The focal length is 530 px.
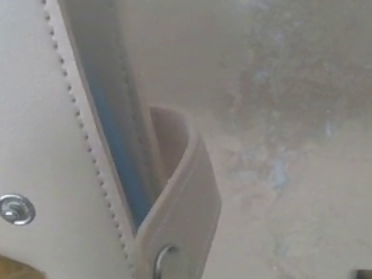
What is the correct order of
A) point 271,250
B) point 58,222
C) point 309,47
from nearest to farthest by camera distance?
point 58,222
point 271,250
point 309,47

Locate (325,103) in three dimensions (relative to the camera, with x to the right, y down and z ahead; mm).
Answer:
(89, -23, 333)

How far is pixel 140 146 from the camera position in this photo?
0.390 ft

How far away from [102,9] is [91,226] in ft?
0.157

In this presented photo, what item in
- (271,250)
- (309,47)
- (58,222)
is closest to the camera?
(58,222)

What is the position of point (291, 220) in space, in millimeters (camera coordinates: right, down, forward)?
(64, 49, 323)

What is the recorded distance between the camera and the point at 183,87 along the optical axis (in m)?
0.398

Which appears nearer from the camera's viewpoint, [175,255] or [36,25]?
[36,25]

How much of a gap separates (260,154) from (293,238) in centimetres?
5.9

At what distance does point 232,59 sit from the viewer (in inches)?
15.01

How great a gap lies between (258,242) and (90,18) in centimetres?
24.6

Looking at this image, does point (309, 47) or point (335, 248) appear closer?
point (335, 248)

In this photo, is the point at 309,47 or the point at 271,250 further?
the point at 309,47

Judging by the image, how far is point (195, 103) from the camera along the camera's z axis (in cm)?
38.7

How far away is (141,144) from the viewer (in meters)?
0.119

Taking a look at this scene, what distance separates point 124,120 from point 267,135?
24.2 cm

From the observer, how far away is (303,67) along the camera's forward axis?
1.145ft

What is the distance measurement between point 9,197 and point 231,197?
0.240m

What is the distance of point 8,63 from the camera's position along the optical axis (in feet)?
0.345

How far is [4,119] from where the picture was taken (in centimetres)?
11.2

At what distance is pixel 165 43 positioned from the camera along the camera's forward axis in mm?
421

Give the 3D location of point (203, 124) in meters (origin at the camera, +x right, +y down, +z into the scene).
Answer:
(0.013, -0.011, 0.379)

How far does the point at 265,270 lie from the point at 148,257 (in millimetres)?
216
